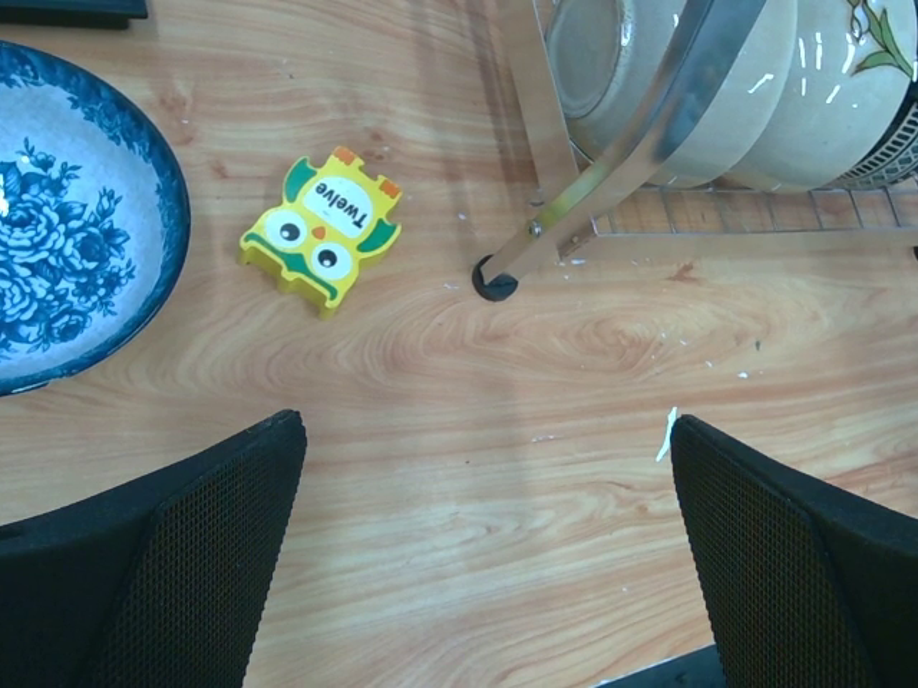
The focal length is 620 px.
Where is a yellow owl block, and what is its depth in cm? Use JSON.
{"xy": [326, 235], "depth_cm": 26.9}
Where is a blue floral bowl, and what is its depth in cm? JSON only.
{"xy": [30, 197], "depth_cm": 23.0}
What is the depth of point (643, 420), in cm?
33.4
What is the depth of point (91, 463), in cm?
22.9
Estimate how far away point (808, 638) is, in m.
0.087
